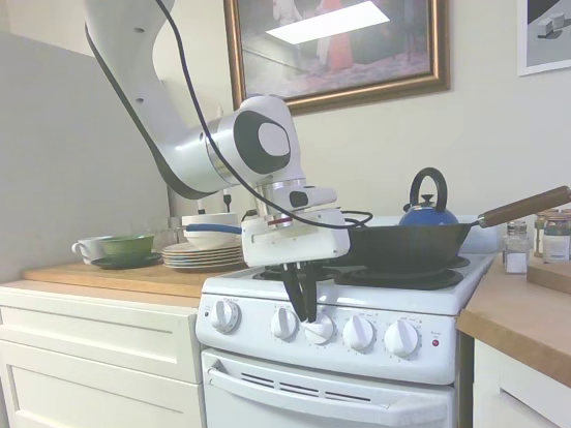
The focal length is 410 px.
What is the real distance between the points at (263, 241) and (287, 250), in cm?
5.2
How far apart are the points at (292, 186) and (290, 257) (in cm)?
11.1
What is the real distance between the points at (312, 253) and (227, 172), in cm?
17.1
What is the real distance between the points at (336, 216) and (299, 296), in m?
0.150
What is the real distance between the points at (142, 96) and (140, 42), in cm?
6.9
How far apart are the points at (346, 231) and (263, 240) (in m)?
0.148
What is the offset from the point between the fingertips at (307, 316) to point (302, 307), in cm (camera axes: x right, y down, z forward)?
-0.8, -1.7, -1.3
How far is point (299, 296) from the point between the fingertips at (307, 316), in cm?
3.7
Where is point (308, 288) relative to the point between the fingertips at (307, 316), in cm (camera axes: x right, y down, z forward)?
0.3, -4.7, -1.7
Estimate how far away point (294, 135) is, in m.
0.626
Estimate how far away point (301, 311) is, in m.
0.661
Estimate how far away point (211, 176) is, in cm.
54.8
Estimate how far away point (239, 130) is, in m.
0.513
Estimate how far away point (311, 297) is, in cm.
65.9
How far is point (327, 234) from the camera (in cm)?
58.8
